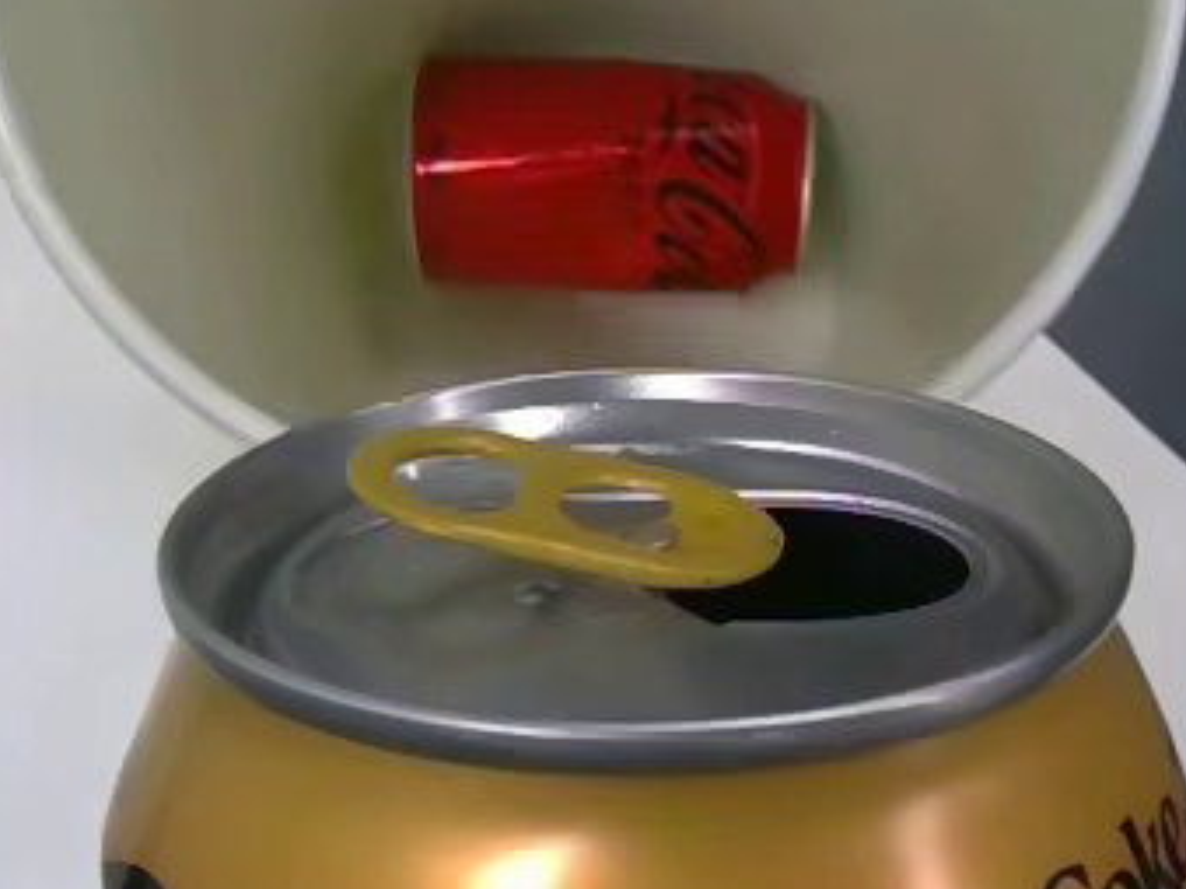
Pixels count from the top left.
how wide would u say the small red can near (491, 173) is
(A) 2.6 inches
(B) 3.8 inches
(C) 1.7 inches
Answer: (A)
Before I go further, how long is the small red can near (491, 173)?
(A) 4.5 inches
(B) 9.1 inches
Answer: (A)
